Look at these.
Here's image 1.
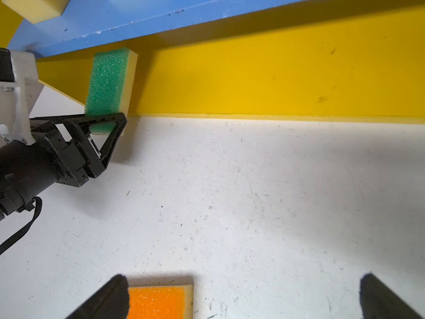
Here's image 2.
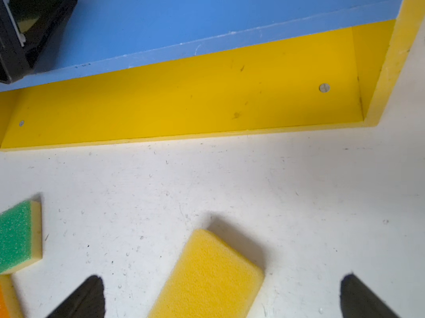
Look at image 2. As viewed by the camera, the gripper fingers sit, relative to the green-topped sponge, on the right.
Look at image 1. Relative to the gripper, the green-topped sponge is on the left.
